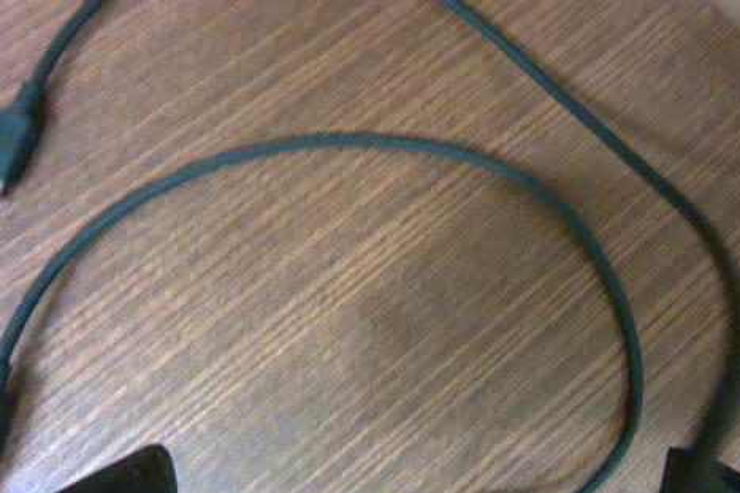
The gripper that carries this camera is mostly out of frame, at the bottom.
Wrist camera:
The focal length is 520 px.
In the tool frame, the up-or-down offset from the tool line to the connector at 13,135 is 4.7 centimetres up.
Projected onto the approach axis, the distance from the fingertips to the connector at 13,135 comes to 9.6 centimetres.
In the left-right direction, the connector at 13,135 is displaced from the claw by 13.4 centimetres to the left.
